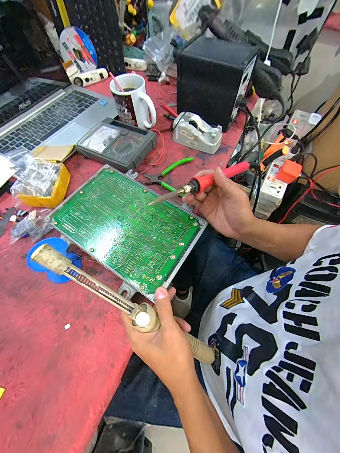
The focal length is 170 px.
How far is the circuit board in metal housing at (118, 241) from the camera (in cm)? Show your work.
Endpoints: (73, 191), (182, 264)
Actual size ≈ 23.5 cm
Apparent size = √((182 − 73)² + (264 − 191)²) = 131 px
Distance = focal length × actual size / apparent size = 170 × 23.5 / 131 = 30.5 cm
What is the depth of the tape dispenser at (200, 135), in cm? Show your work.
Endpoints: (172, 124), (221, 141)
Actual size ≈ 12.6 cm
Apparent size = √((221 − 172)² + (141 − 124)²) = 52 px
Distance = focal length × actual size / apparent size = 170 × 12.6 / 52 = 41.2 cm
